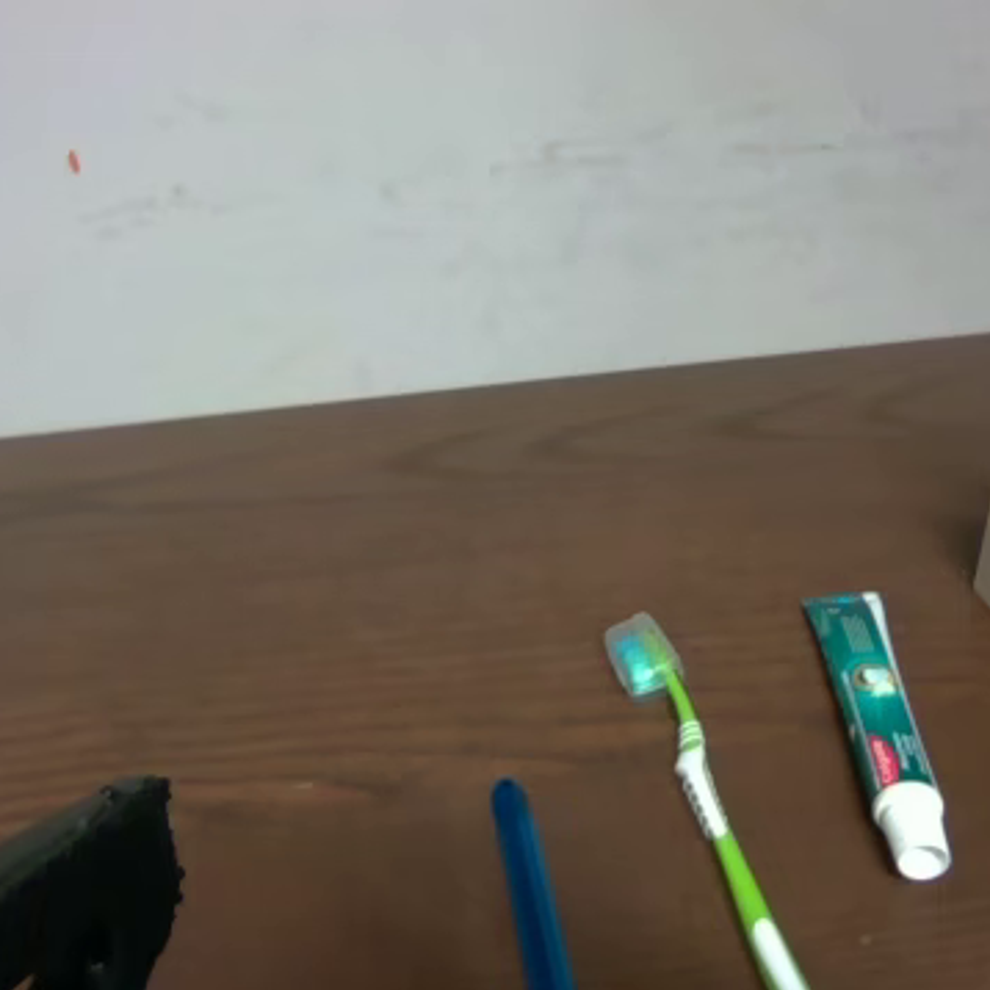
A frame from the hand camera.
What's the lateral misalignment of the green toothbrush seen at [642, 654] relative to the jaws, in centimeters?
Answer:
Right by 2.3 centimeters.
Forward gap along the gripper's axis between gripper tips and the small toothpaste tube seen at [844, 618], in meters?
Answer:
0.238 meters.
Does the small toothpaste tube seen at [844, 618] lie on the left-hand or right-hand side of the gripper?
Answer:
Right.
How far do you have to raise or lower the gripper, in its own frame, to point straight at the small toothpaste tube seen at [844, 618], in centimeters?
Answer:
Down by 13.3 centimeters.
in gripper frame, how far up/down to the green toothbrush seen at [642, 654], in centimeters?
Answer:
Down by 14.3 centimeters.
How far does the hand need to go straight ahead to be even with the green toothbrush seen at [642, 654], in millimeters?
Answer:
228 millimeters.
